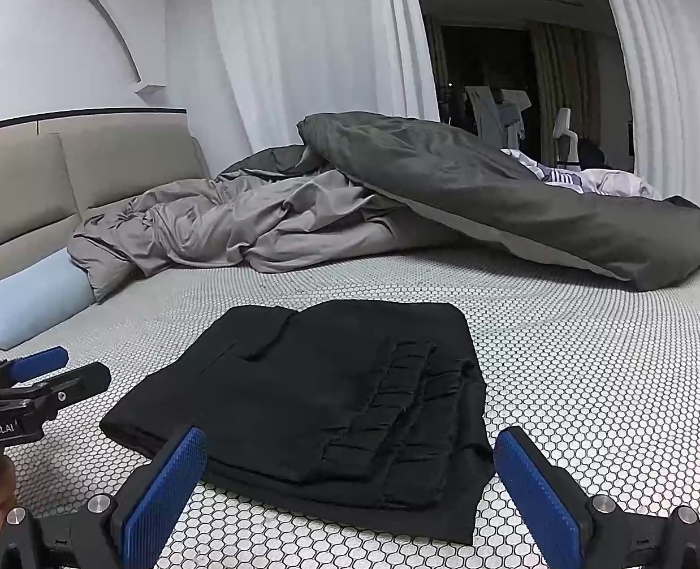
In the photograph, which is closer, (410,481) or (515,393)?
(410,481)

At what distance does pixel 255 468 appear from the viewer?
18.5 centimetres

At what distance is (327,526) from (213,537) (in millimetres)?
71

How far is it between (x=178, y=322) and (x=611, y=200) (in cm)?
77.1

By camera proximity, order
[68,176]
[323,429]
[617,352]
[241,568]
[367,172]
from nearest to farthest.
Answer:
[241,568] < [323,429] < [617,352] < [367,172] < [68,176]

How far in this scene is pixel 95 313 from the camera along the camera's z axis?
2.081 ft

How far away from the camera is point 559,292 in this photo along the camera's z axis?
1.436 feet

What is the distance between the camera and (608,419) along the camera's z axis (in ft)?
0.665

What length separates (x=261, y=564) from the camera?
0.442ft

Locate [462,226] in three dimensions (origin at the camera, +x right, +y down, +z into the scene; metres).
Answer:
(0.187, -0.100, 0.554)

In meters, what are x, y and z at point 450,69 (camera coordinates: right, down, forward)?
(1.140, -2.493, 3.279)

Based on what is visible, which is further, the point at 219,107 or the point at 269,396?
the point at 219,107

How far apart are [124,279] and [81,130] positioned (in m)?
1.021

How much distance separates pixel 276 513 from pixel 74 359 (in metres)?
0.514

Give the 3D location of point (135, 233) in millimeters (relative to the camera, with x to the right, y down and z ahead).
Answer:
(-604, -162, 844)

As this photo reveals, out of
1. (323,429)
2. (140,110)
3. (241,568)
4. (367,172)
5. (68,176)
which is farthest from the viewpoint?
(140,110)

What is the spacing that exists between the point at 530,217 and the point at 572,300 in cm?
14.1

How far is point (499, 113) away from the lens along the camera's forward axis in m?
3.234

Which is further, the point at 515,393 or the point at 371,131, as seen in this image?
the point at 371,131

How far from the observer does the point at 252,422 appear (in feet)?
0.737

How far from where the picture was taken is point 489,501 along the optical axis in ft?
0.519

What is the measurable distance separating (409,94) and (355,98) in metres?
0.293

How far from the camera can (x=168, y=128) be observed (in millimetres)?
1700
